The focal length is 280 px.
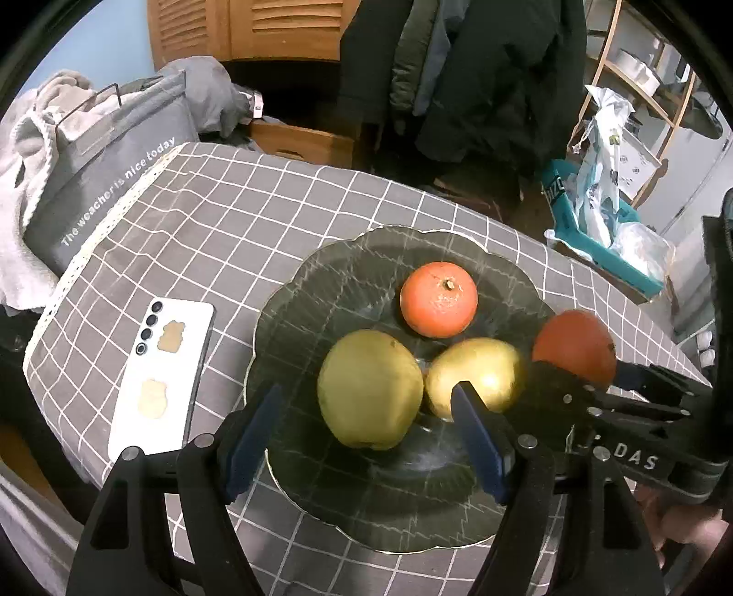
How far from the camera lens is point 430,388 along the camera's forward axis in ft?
0.584

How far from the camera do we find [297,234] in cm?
27.5

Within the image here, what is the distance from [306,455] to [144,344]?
16.8cm

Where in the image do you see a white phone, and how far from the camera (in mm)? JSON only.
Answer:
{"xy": [160, 380], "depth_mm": 179}

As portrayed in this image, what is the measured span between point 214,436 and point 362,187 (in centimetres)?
28.7

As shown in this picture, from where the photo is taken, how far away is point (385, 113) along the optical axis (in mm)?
447

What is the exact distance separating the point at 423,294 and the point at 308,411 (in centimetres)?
12.1

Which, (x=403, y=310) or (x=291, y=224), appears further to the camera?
(x=291, y=224)

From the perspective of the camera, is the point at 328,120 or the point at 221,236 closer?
the point at 221,236

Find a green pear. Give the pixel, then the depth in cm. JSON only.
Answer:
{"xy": [370, 390], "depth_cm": 15.7}

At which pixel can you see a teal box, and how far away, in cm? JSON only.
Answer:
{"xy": [602, 252], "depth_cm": 37.4}

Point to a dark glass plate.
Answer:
(284, 293)

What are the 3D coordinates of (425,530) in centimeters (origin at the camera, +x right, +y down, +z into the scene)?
(4.5, 16.4, 15.7)

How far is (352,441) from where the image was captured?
0.154 meters

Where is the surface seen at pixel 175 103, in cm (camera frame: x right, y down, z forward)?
(-28.4, -30.8, 26.2)

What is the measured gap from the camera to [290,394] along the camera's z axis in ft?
0.640

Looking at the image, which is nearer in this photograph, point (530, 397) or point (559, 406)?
point (559, 406)

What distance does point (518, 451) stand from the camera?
6.5 centimetres

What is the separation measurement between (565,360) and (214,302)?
0.904 feet

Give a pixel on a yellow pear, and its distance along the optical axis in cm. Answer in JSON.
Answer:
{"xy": [476, 374], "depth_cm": 16.4}

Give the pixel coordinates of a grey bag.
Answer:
[106, 179]

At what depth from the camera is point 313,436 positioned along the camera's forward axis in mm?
186

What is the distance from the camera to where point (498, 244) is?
0.277 metres
